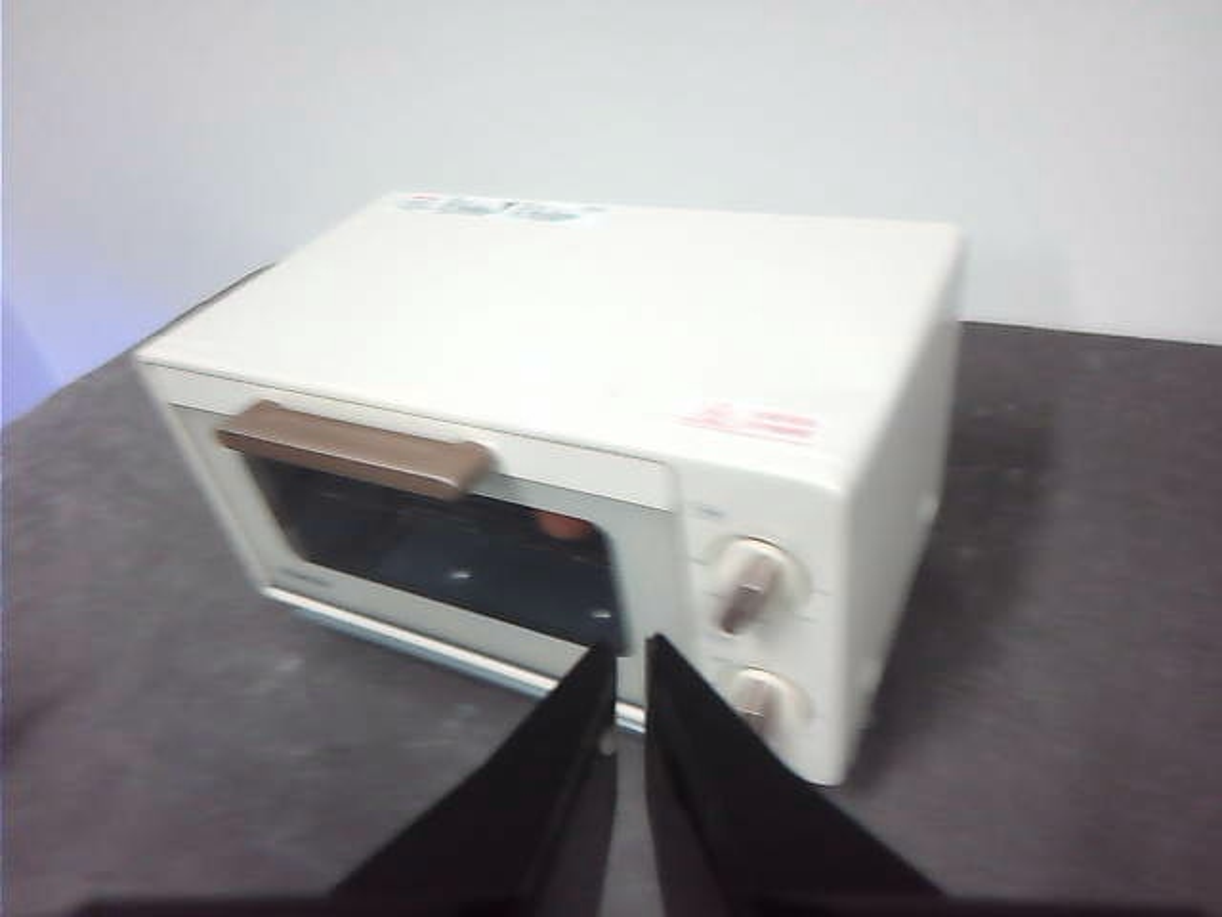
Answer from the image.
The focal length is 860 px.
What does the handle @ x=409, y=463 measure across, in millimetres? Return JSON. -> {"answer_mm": 24}
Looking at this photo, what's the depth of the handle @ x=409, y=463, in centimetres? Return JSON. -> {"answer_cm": 35}
